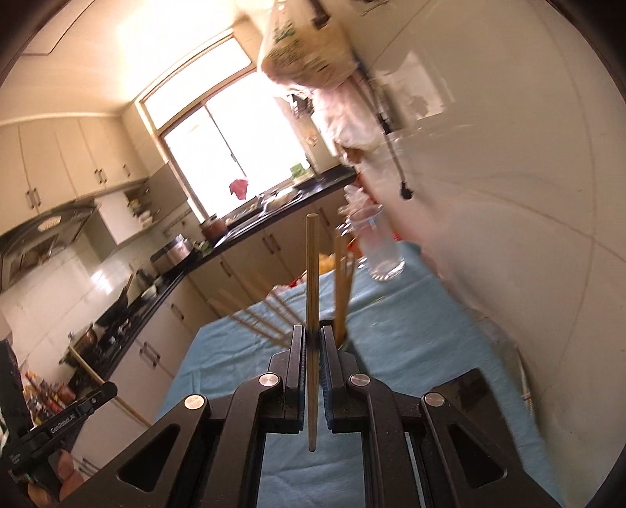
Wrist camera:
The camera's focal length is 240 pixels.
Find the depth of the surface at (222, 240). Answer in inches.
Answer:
about 71.1 inches
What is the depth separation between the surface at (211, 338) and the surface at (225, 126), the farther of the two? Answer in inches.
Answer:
about 43.7 inches
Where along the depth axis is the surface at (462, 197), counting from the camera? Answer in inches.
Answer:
about 15.1 inches
